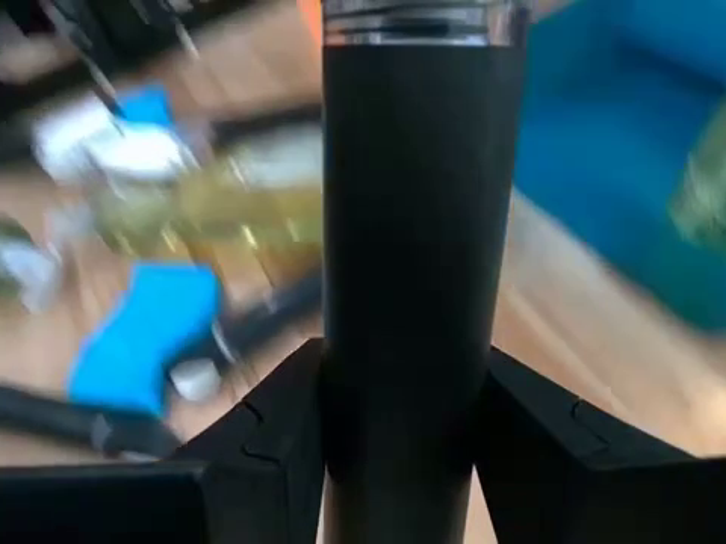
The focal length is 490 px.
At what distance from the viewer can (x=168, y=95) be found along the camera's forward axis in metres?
0.524

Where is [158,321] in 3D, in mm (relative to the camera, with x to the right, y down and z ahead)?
(-136, 33, 323)

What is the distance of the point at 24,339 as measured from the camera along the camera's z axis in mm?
355

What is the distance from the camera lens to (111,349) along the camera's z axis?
1.034 feet

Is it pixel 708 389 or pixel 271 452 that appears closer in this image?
pixel 271 452

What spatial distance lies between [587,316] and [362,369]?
0.251 meters

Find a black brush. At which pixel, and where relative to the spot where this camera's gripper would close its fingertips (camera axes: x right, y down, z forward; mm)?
[413, 227], offset (-2, -25, -40)

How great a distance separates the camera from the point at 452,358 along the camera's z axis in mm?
78

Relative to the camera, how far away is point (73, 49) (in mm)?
604

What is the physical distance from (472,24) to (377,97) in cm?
1.5

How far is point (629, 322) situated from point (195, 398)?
0.864 ft

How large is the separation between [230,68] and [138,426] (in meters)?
0.412

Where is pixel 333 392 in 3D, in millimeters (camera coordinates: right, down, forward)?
(-5, 21, 84)

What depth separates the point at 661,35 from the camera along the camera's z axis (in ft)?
1.253

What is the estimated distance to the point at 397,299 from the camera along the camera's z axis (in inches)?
2.88

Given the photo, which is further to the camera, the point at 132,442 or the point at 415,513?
the point at 132,442

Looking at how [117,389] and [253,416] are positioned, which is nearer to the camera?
[253,416]

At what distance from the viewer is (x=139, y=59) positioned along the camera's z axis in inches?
22.61
